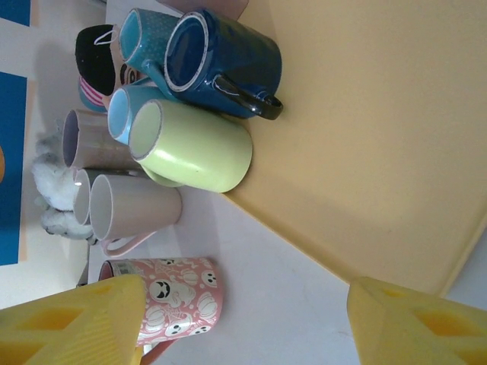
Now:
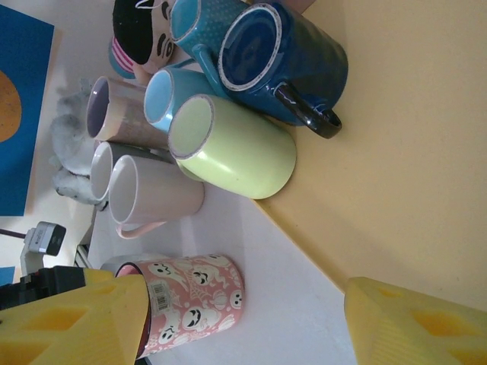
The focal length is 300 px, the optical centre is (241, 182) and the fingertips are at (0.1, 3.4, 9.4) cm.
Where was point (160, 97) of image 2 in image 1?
[120, 113]
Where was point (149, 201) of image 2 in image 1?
[127, 214]
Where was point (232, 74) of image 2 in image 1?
[176, 77]
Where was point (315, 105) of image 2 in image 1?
[256, 93]
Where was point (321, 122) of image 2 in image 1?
[264, 106]
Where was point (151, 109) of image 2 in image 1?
[114, 126]
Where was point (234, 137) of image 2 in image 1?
[186, 132]
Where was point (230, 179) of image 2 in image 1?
[190, 172]
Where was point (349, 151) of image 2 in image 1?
[295, 128]
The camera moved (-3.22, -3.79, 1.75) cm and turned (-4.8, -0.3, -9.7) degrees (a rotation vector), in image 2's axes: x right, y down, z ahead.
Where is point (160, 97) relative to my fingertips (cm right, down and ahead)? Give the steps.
Match in image 1: (120, 113)
Lens distortion: small
With the camera's turn undone = (120, 113) rotated by (4.8, 0.3, 9.7) degrees = (135, 66)
Shift in y = 66 − 97 = -31 px
Pixels from centre = 66 − 182 = -116 px
Depth = (focal length × move down − pixels from centre × move ahead) ÷ shift = (300 × (-3.79) − (-116) × 1.75) ÷ (-31) = (-1137 − (-203)) ÷ (-31) = -934 ÷ (-31) = 30.1 cm
Right of the camera ≈ -8.3 cm
Down from the camera ≈ -8.6 cm
From the fingertips = (right, down, depth) − fingertips = (-8.3, -8.6, 30.1) − (0.1, 3.4, 9.4) = (-8.4, -12.0, 20.7) cm
Would closing now pinch that exact spot? no
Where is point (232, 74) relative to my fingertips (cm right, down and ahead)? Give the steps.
Match in image 1: (176, 77)
Lens distortion: small
With the camera's turn undone = (176, 77) rotated by (4.8, 0.3, 9.7) degrees = (197, 38)
Shift in y = 38 − 74 = -36 px
Pixels from centre = 38 − 182 = -144 px
Depth = (focal length × move down − pixels from centre × move ahead) ÷ shift = (300 × (-3.79) − (-144) × 1.75) ÷ (-36) = (-1137 − (-252)) ÷ (-36) = -885 ÷ (-36) = 24.6 cm
Right of the camera = (x − centre x) × depth ÷ focal length = (232 − 241) × 24.6 ÷ 300 = -0.7 cm
Down from the camera = (y − centre y) × depth ÷ focal length = (74 − 182) × 24.6 ÷ 300 = -8.9 cm
From the fingertips = (right, down, depth) − fingertips = (-0.7, -8.9, 24.6) − (0.1, 3.4, 9.4) = (-0.8, -12.3, 15.2) cm
Would closing now pinch that exact spot? no
